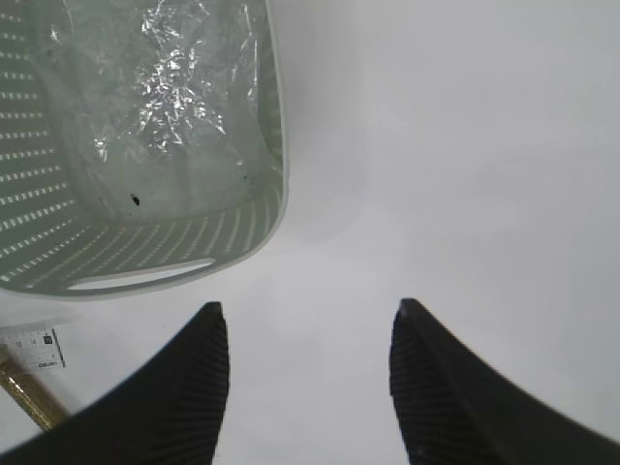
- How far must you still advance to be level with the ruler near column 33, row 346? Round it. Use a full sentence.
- Measured along the approach axis, the fingertips are short of the ruler near column 33, row 346 by 15 centimeters.
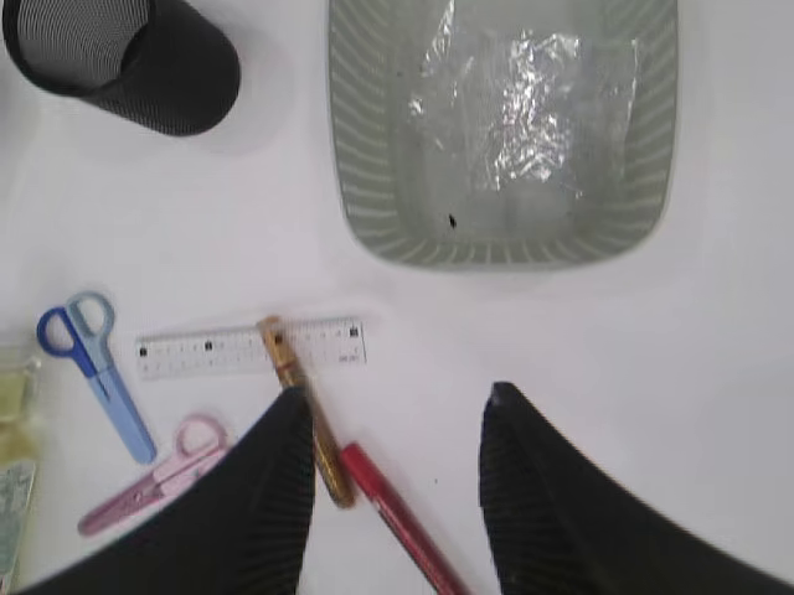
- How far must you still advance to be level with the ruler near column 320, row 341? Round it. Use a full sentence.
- Measured along the approach axis, the fingertips are short of the ruler near column 320, row 341 by 22 centimeters.
